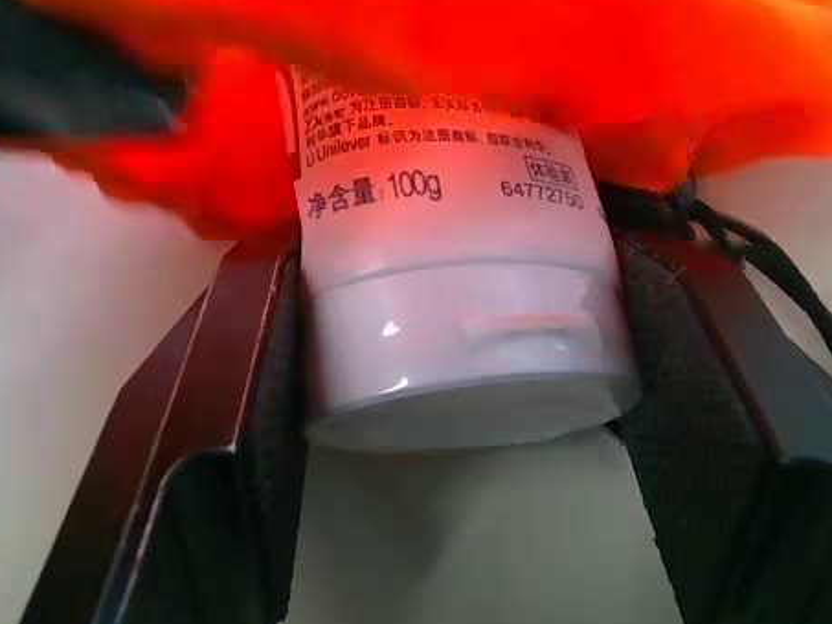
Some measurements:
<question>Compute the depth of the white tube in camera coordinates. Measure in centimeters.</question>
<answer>about 7.1 cm</answer>
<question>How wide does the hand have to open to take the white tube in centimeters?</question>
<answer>about 3.5 cm</answer>
